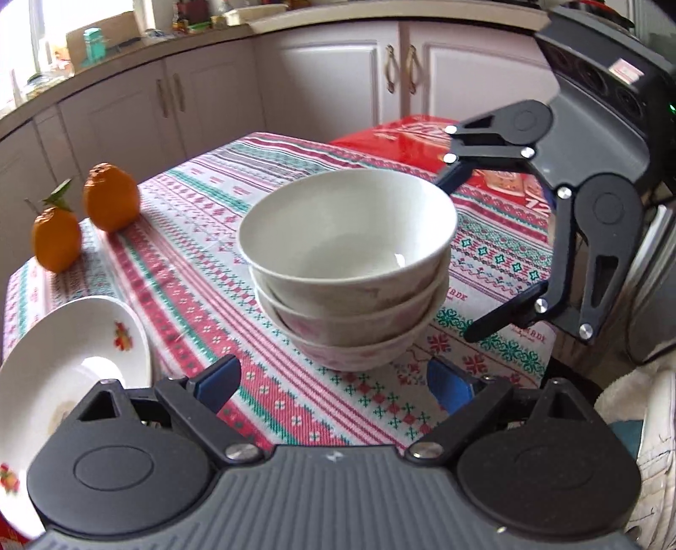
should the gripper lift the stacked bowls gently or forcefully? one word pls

Gently

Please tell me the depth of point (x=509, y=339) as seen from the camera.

19.5 centimetres

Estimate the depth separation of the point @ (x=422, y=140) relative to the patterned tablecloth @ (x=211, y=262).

23.4 centimetres

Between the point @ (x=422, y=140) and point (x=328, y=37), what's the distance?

57.2 centimetres

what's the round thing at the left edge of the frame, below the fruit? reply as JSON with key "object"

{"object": "plate"}

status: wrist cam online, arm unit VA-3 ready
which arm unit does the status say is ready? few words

Arm unit VA-3

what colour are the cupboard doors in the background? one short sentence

The cupboard doors are a pale, pinkish white.

